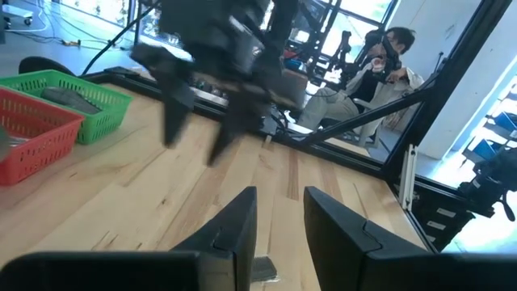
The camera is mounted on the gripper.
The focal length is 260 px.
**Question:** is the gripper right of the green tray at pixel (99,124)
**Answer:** yes

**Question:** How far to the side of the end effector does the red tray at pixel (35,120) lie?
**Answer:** left 32.1 centimeters

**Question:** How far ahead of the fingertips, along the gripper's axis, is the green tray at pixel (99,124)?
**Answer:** 28.5 centimeters

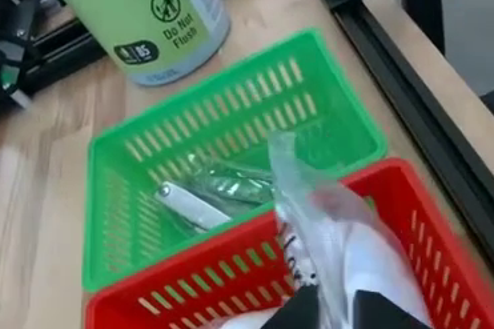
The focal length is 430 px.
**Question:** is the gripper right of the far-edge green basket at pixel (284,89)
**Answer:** yes

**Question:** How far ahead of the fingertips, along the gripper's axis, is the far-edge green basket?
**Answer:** 18.0 centimeters

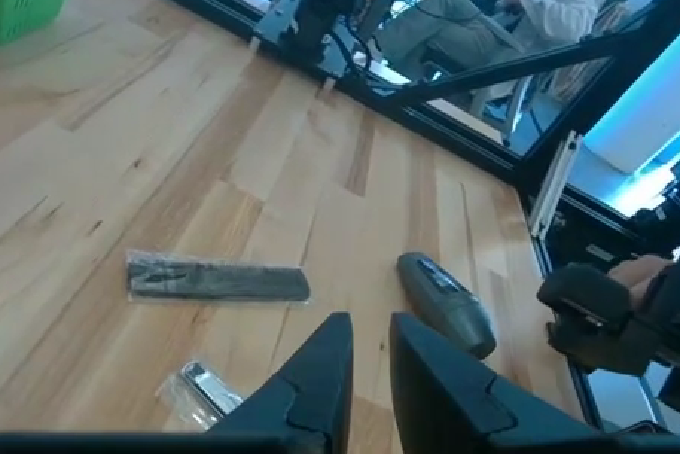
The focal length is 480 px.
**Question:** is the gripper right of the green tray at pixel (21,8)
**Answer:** yes

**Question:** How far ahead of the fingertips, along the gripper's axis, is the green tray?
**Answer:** 33.3 centimeters

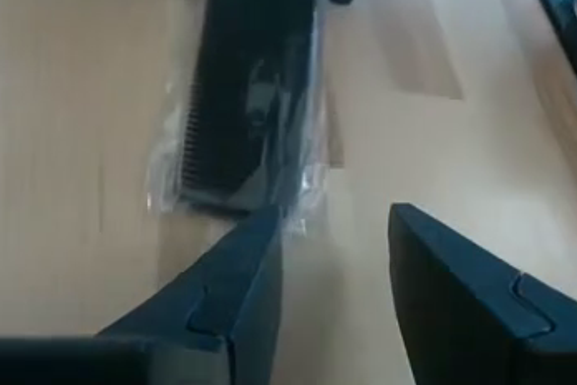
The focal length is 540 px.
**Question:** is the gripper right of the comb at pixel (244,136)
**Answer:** yes

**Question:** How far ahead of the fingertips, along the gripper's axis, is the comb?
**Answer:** 1.5 centimeters

